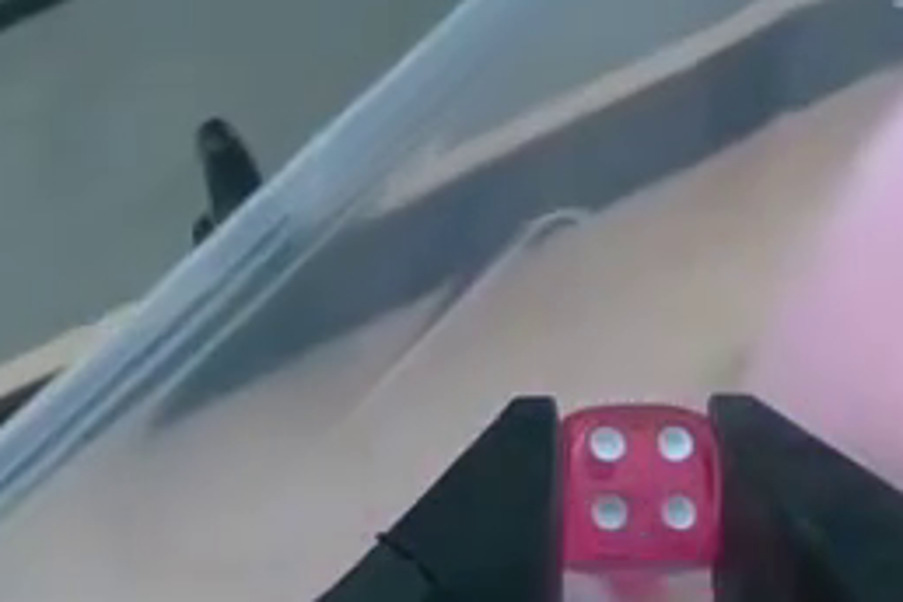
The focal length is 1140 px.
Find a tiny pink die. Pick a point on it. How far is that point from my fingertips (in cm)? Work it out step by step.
Where the fingertips would meet: at (640, 447), depth ≈ 11.0 cm
Tiny pink die: at (635, 488), depth ≈ 9.8 cm
Forward = object depth - fingertip depth = 9.8 - 11.0 = -1.2 cm
Right of the fingertips ≈ -0.1 cm
Down from the fingertips ≈ 0.2 cm
Straight-line distance = sqrt(forward^2 + right^2 + down^2) = sqrt((-1.2)^2 + (-0.1)^2 + 0.2^2) = 1.2 cm
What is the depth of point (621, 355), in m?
0.316
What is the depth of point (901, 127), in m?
0.146
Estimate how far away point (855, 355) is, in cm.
12.9
